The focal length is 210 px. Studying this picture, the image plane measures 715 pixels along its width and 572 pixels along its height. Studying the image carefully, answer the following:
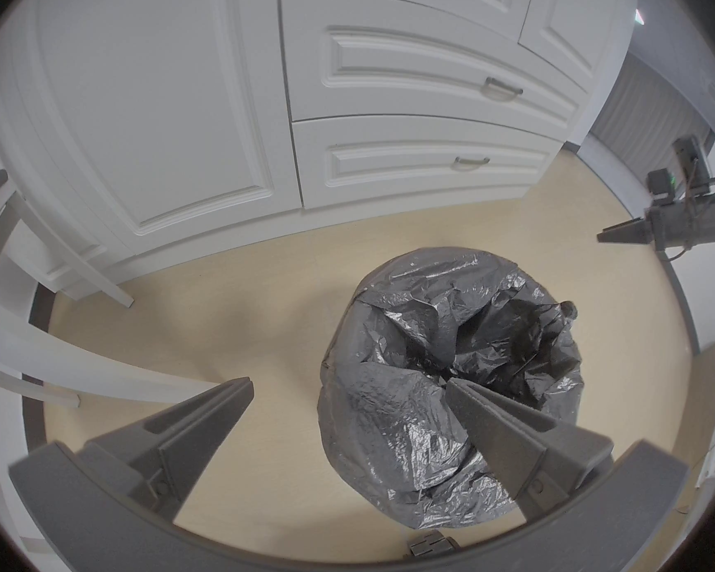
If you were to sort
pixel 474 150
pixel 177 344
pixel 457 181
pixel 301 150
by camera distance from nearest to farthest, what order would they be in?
pixel 301 150
pixel 177 344
pixel 474 150
pixel 457 181

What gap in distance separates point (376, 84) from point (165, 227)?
45.6 cm

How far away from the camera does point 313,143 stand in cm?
30.1

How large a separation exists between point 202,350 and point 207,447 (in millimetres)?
390

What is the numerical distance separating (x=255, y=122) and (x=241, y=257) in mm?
297

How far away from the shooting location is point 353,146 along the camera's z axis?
12.95 inches

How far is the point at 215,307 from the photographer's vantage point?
15.39 inches

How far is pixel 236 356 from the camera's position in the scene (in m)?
0.352

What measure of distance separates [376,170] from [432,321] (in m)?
0.340

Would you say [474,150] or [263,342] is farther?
[474,150]

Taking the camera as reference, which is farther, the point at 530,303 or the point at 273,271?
the point at 273,271

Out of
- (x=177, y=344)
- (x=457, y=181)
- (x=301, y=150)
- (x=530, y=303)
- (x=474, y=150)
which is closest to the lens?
(x=530, y=303)

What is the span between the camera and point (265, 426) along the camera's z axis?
30.3 cm

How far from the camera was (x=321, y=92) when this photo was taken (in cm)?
23.1

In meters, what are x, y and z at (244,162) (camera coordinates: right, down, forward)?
(-0.182, -0.199, 0.286)

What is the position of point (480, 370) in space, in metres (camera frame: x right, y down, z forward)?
(0.151, 0.104, 0.233)

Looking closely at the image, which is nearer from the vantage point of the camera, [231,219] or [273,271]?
[231,219]

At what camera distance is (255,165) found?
11.75 inches

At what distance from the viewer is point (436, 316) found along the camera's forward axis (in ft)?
0.580

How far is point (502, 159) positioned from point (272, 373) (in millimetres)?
729

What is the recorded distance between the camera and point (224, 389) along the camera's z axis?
75 mm

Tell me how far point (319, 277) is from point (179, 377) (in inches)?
12.15

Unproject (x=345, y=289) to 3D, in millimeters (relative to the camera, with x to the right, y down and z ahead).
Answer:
(-24, 8, 433)
